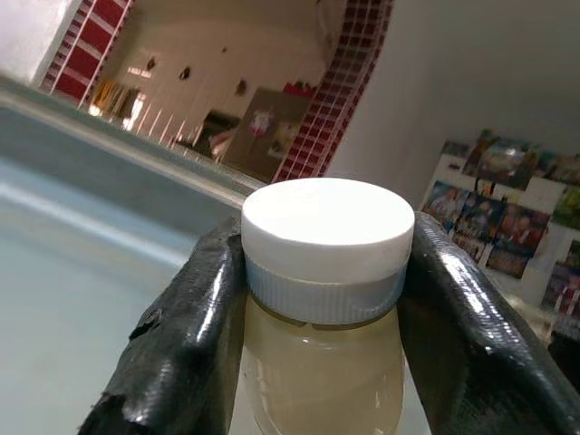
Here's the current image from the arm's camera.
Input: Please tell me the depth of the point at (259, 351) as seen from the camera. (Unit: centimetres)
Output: The point at (259, 351) sits about 8.1 cm away.
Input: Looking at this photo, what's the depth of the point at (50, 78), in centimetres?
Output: Somewhere near 61.9 cm.
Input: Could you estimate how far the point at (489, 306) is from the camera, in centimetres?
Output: Somewhere near 6.1 cm.
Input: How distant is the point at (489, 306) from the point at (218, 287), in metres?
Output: roughly 0.046 m
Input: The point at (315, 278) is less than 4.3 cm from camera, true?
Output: no
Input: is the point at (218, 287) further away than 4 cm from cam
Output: yes
